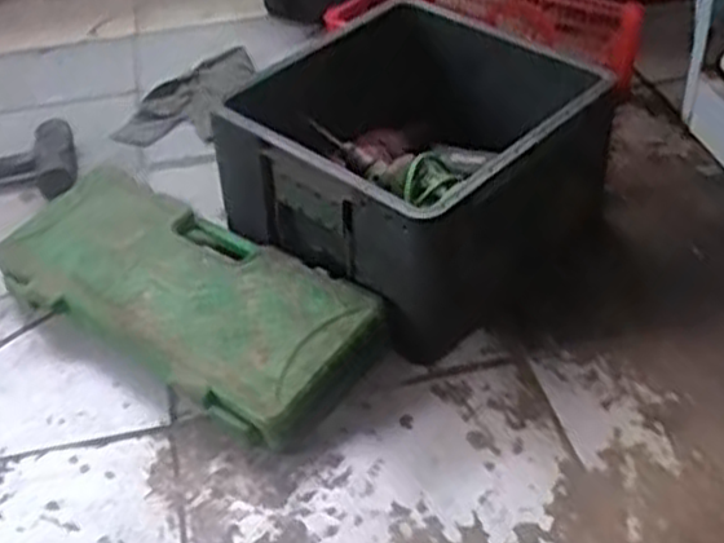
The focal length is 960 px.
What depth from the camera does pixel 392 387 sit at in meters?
1.08

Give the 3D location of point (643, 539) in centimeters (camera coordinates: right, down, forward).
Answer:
(26.5, 25.3, 91.8)

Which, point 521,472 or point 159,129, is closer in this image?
point 521,472

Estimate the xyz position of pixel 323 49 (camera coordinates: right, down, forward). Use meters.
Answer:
(-0.048, -0.281, 1.210)

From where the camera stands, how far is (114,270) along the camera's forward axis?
114.6cm

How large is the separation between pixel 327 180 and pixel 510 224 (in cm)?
20.9

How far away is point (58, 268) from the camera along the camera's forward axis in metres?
1.17

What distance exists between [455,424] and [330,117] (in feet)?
1.46

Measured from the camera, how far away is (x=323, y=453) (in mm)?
1007

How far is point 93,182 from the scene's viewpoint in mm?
1287

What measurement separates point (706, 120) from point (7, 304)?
0.87m

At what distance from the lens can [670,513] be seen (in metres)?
0.94

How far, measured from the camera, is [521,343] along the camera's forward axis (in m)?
1.10

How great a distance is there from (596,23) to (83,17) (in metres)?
0.91

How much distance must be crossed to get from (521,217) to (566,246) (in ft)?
0.34

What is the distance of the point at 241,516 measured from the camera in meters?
0.96

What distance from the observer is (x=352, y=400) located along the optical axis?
1.06 m

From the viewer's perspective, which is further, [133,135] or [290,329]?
[133,135]

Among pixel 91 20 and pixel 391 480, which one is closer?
pixel 391 480

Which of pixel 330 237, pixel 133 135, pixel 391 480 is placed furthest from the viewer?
pixel 133 135

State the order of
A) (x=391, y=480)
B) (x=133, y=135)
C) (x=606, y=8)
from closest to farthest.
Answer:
1. (x=391, y=480)
2. (x=133, y=135)
3. (x=606, y=8)

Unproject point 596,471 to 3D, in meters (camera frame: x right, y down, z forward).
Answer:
(0.237, 0.202, 0.982)

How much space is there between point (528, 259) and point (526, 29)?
626 mm
